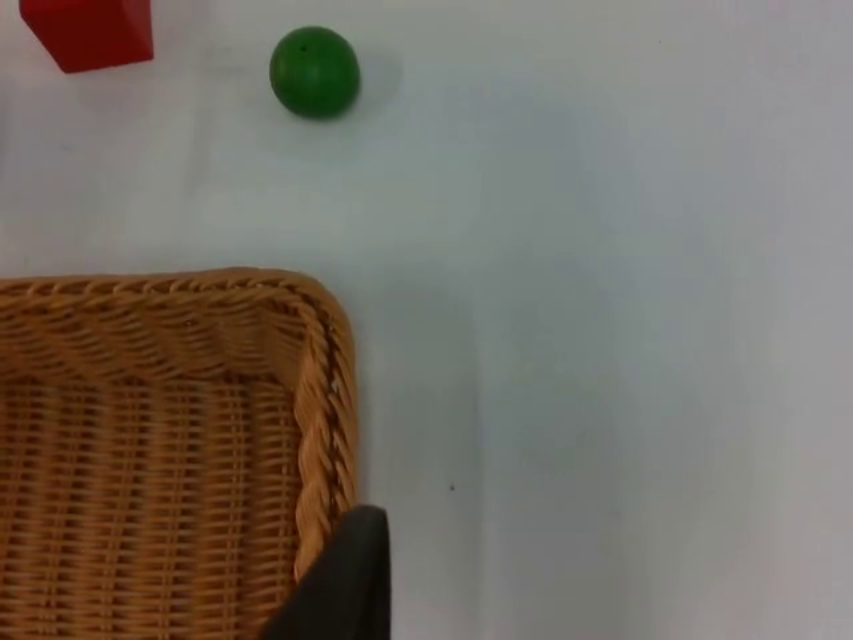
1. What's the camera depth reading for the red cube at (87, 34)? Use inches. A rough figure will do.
Approximately 16 inches
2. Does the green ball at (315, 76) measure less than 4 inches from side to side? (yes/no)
Yes
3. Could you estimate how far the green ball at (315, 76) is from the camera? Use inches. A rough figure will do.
Approximately 16 inches
